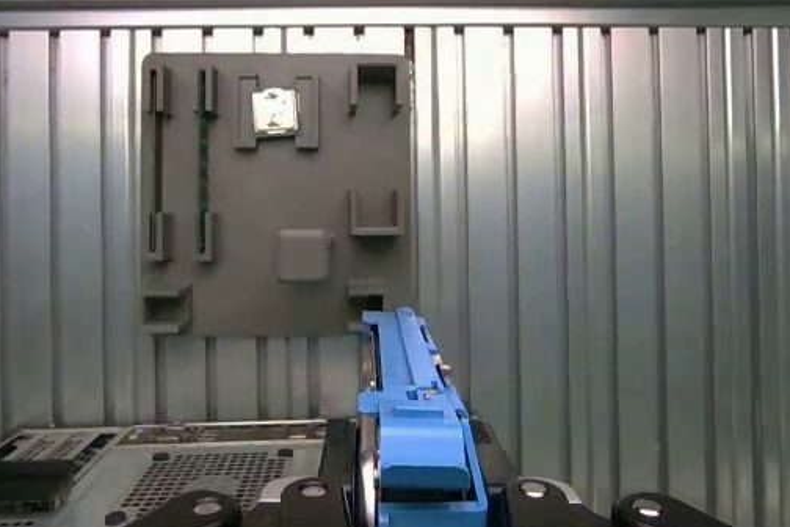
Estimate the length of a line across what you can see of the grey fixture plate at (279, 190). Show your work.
True size ≈ 21.9 cm
Edge pixels: (278, 54), (278, 336)
Size in pixels = 336 - 54 = 282 px
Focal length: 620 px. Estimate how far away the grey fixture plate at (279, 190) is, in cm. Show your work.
Depth = focal length · true size / size in pixels = 620 · 21.9 / 282 = 48.1 cm
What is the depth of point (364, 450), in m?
0.13
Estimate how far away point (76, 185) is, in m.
0.48
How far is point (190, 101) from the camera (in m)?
0.47
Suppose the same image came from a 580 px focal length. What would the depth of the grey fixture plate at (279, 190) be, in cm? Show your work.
Depth = focal length · true size / size in pixels = 580 · 21.9 / 282 = 45.0 cm
